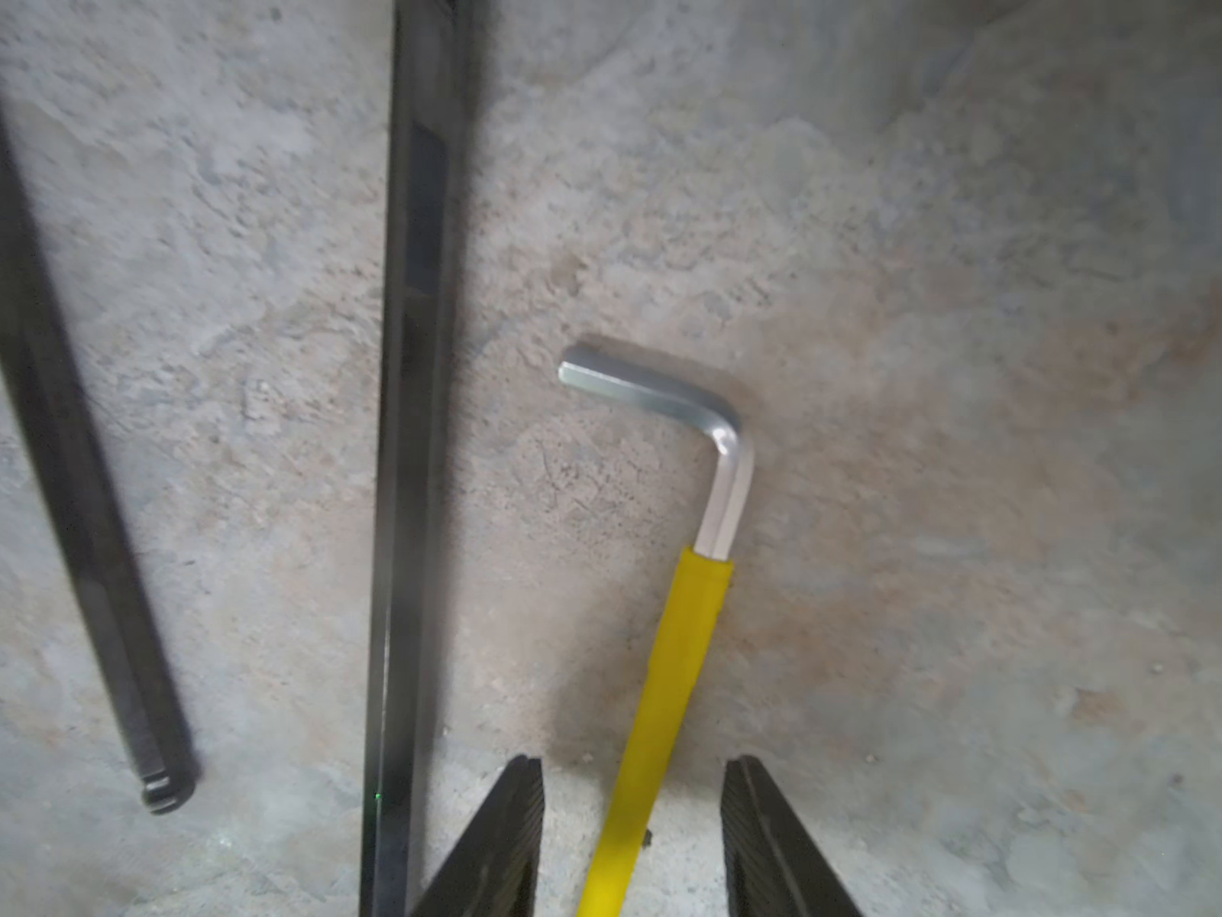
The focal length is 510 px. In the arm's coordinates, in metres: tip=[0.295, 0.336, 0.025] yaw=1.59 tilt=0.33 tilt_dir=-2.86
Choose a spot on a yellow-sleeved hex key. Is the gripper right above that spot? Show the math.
Yellow-sleeved hex key: at (683, 651)
Going straight down, the gripper lands at: (640, 763)
Offset right in the image ≈ 0.007 m
Offset up in the image ≈ 0.022 m
Image right, in the arm's axes = (cos(yaw), sin(yaw)) = (cos(1.59), sin(1.59)) = (-0.019, 1.000)
Image up, in the arm's axes = (-sin(yaw), cos(yaw)) = (-1.000, -0.019)
Move = offset right × image right + offset up × image up = 0.007 × (-0.019, 1.000) + 0.022 × (-1.000, -0.019) = (-0.022, 0.007) m
New position = tip + move = (0.295, 0.336) + (-0.022, 0.007) = (0.273, 0.343) m
Length of the move = √((-0.022)² + 0.007²) = 0.023 m
Lined up (within 0.02 m)? 0.023 ≥ 0.02, so no
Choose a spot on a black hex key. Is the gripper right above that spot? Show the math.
Black hex key: at (409, 475)
Going straight down, the gripper lands at: (640, 763)
Offset right in the image ≈ -0.042 m
Offset up in the image ≈ 0.050 m
Image right, in the arm's axes = (cos(yaw), sin(yaw)) = (cos(1.59), sin(1.59)) = (-0.019, 1.000)
Image up, in the arm's axes = (-sin(yaw), cos(yaw)) = (-1.000, -0.019)
Move = offset right × image right + offset up × image up = -0.042 × (-0.019, 1.000) + 0.050 × (-1.000, -0.019) = (-0.049, -0.043) m
New position = tip + move = (0.295, 0.336) + (-0.049, -0.043) = (0.246, 0.293) m
Length of the move = √((-0.049)² + (-0.043)²) = 0.065 m
Lined up (within 0.02 m)? 0.065 ≥ 0.02, so no
